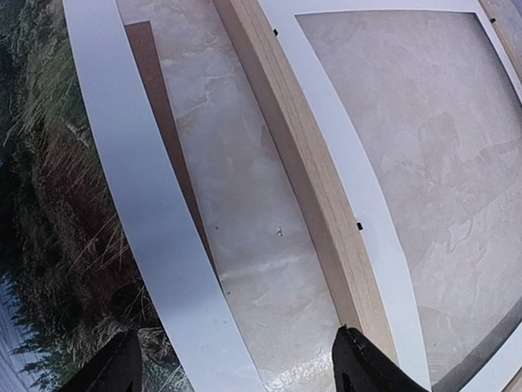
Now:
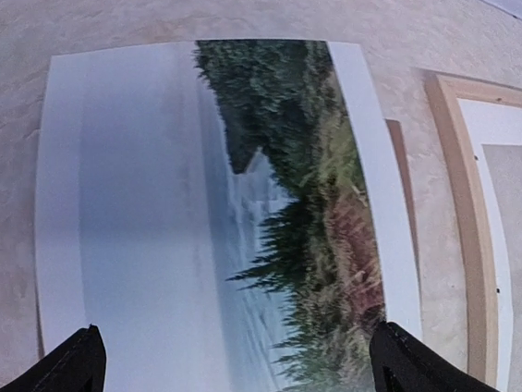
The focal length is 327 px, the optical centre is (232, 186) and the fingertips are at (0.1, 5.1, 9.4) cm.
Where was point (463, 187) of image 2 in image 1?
[260, 78]
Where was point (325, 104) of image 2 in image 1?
[39, 35]
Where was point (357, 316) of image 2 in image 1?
[102, 304]
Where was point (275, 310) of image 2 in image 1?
[0, 307]
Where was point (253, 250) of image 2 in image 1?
out of view
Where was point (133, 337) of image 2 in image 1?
out of view
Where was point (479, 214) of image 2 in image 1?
[293, 111]
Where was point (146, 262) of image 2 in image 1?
out of view
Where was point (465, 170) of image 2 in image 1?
[255, 53]
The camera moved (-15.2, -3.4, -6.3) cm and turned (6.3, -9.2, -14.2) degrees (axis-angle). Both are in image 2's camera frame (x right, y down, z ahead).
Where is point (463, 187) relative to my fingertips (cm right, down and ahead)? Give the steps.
Match in image 1: (260, 78)
Lens distortion: too large to triangulate
Estimated depth ~ 24.5 cm
Right of the camera ~ 20.9 cm
Down from the camera ~ 0.1 cm
From the fingertips = (right, down, depth) - fingertips = (20.9, 0.1, 24.5) - (0.1, 5.1, 9.4) = (20.8, -5.0, 15.1) cm
Is that point where the fingertips would close? no
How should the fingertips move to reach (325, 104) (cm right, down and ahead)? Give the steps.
Match in image 1: (39, 35)
Lens distortion: too large to triangulate
Estimated depth ~ 26.6 cm
Right of the camera ~ 7.9 cm
Down from the camera ~ -7.0 cm
From the fingertips = (right, down, depth) - fingertips = (7.9, -7.0, 26.6) - (0.1, 5.1, 9.4) = (7.8, -12.1, 17.2) cm
Is that point where the fingertips would close? no
